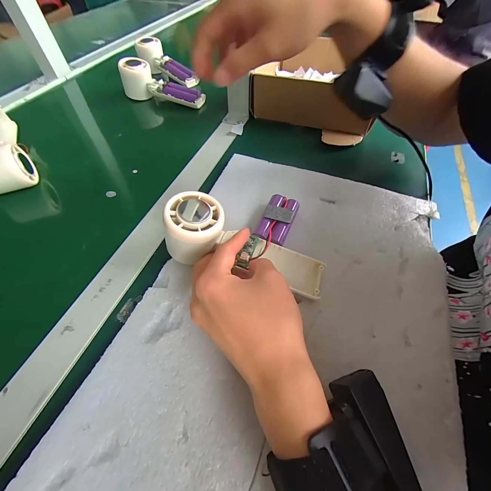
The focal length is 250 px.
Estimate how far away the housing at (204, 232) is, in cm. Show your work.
Endpoints: (163, 221), (325, 265)
Real size ≈ 16.6 cm
Apparent size = √((325 - 163)² + (265 - 221)²) = 168 px
Distance from the camera = focal length × real size / apparent size = 250 × 16.6 / 168 = 24.7 cm
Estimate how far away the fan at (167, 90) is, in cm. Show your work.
Endpoints: (118, 62), (200, 108)
Real size ≈ 18.0 cm
Apparent size = √((200 - 118)² + (108 - 62)²) = 94 px
Distance from the camera = focal length × real size / apparent size = 250 × 18.0 / 94 = 47.9 cm
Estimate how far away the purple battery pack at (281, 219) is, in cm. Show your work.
Endpoints: (284, 196), (265, 240)
Real size ≈ 5.5 cm
Apparent size = √((284 - 265)² + (240 - 196)²) = 48 px
Distance from the camera = focal length × real size / apparent size = 250 × 5.5 / 48 = 28.6 cm
